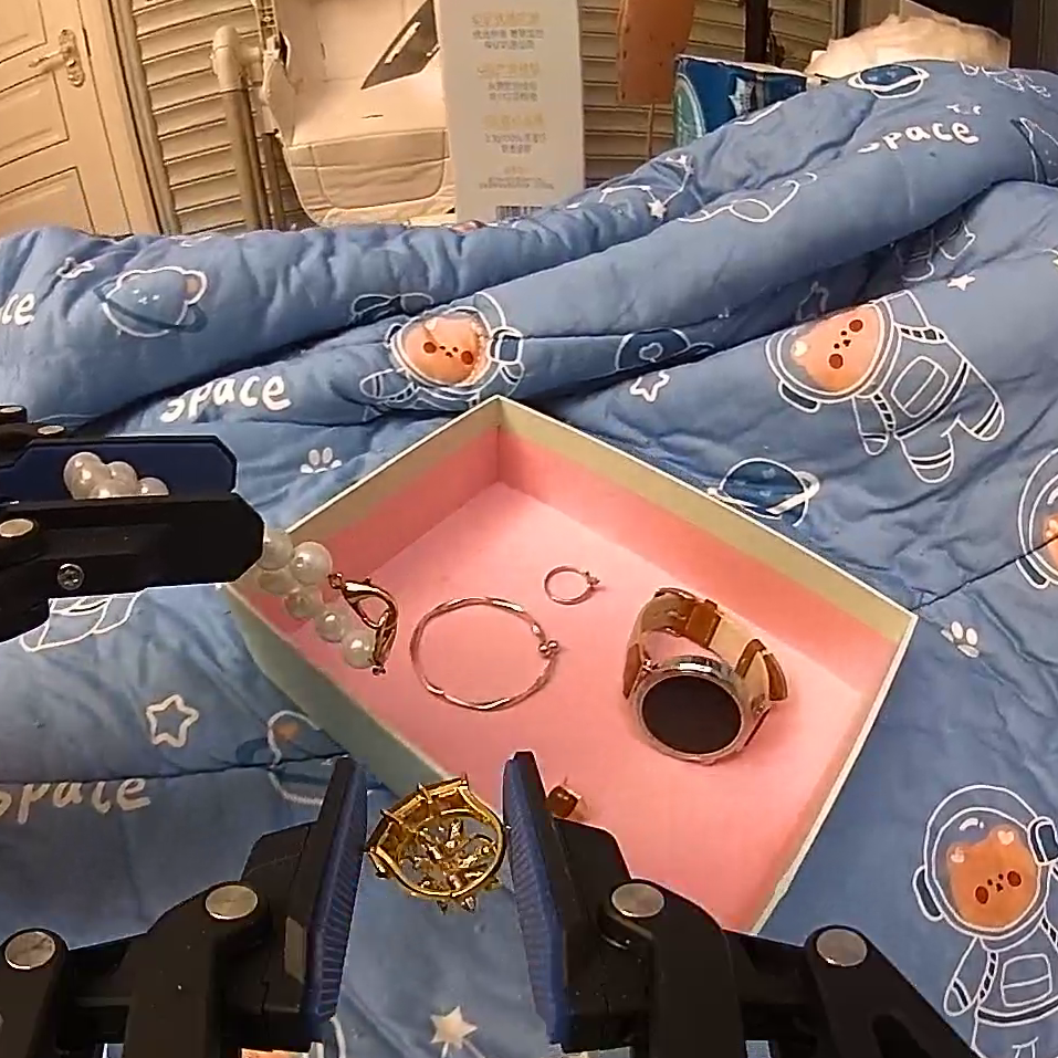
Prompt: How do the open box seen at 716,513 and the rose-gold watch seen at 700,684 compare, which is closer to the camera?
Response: The rose-gold watch

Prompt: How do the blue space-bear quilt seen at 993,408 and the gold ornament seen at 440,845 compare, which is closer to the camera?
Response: The gold ornament

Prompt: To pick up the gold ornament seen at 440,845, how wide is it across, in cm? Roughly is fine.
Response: About 2 cm

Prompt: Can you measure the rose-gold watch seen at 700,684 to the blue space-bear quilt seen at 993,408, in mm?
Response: About 189 mm

